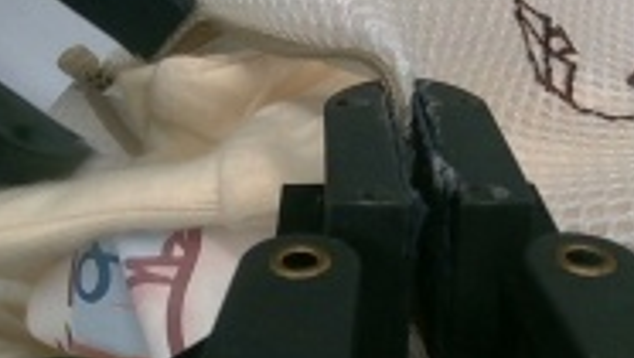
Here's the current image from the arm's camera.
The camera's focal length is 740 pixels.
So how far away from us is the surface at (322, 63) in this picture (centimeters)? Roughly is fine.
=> roughly 14 cm
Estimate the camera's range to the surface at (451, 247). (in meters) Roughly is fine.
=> roughly 0.08 m
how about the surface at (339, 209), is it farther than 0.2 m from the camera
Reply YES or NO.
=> NO
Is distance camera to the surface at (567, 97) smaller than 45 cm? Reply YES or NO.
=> YES
